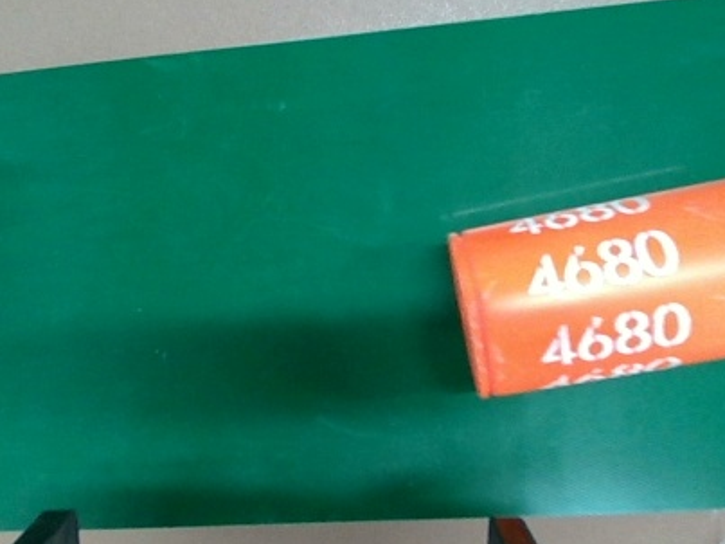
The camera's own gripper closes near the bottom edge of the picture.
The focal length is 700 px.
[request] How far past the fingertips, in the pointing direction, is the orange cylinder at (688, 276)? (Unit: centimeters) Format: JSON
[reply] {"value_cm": 1.4}
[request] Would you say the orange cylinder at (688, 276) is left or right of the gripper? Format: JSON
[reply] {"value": "right"}
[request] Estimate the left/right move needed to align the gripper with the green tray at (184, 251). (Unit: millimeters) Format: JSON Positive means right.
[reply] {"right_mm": -35}
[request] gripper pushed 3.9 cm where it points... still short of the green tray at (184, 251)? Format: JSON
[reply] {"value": true}
